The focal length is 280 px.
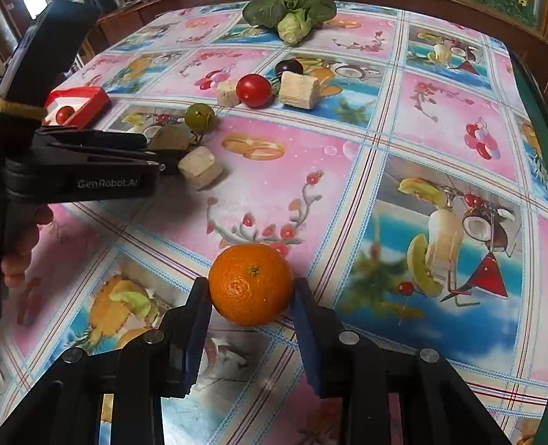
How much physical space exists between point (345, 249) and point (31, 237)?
0.626 ft

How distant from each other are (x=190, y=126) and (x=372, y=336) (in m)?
0.207

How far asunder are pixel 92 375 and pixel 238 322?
0.062m

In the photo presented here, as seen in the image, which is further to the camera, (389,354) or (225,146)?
(225,146)

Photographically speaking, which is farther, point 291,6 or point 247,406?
point 291,6

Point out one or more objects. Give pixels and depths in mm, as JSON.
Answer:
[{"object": "patterned fruit-print cloth", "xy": [406, 165], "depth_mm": 183}]

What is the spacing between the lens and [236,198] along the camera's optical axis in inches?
7.28

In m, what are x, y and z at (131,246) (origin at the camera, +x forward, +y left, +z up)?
(0.174, 0.099, -0.017)

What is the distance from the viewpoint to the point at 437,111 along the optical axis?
0.214 metres

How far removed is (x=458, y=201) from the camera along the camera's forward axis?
0.162m

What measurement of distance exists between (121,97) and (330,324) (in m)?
0.367

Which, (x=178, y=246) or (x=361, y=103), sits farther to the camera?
(x=361, y=103)

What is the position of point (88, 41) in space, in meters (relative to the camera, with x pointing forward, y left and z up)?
(1.426, 1.397, 1.402)

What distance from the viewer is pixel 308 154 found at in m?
0.198

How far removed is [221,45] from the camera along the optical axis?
34.4cm

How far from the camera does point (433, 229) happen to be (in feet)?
0.507

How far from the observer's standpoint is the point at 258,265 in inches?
4.14

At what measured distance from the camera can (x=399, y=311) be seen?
13.3 cm
